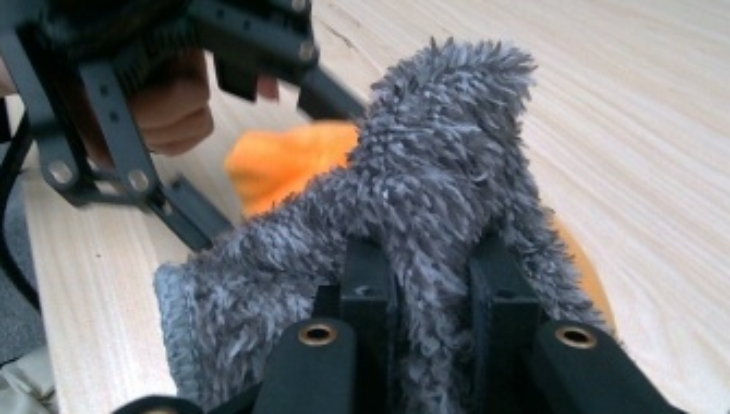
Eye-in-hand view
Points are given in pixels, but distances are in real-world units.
The vector from the point at <354, 103> to the point at <29, 360> has a length of 305 mm.
Between the point at <190, 301> and the point at <29, 360>, the one that lies farther from the camera is the point at <29, 360>.
A straight line from the point at <190, 301> to the point at <506, 68> would be 72 mm long.
The point at <506, 68> is at a depth of 86 mm.
In terms of distance to the camera, between the point at <351, 323> and the point at <654, 96> the larger belongs to the point at <654, 96>.
